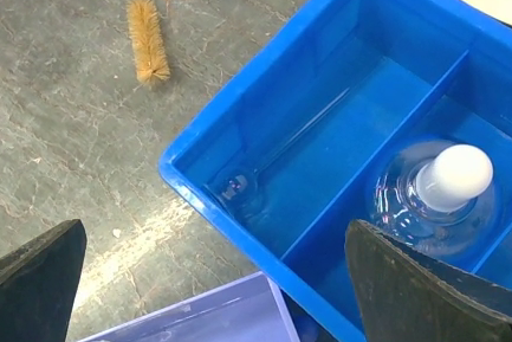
Would you need to add to the white stopper's x-coordinate to reach the centre's x?
A. no
B. yes
Answer:
A
If this photo were printed mirror-reversed across a two-page spread, which page would the white stopper be on, right or left?
A. right
B. left
Answer:
B
